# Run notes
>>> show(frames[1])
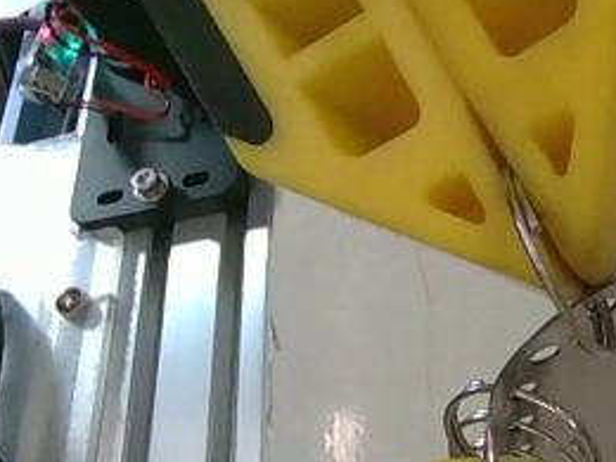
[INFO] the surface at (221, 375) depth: 0.324 meters
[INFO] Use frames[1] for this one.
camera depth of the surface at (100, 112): 0.395 meters
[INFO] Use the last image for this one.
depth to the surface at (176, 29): 0.105 meters
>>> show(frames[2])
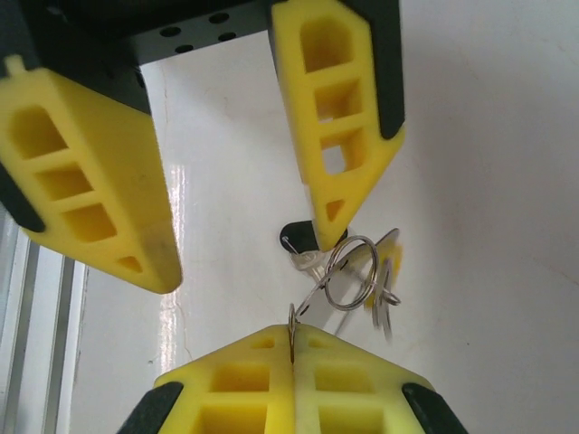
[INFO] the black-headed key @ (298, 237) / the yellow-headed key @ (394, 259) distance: 0.069 meters
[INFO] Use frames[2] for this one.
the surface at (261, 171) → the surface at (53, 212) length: 0.194 meters
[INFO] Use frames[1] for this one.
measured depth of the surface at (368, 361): 0.306 meters
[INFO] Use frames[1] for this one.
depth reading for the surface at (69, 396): 0.340 meters
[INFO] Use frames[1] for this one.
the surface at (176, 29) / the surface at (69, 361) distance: 0.261 meters
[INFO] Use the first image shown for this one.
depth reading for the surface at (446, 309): 0.305 meters
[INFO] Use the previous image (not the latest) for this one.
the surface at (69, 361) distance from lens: 0.348 meters
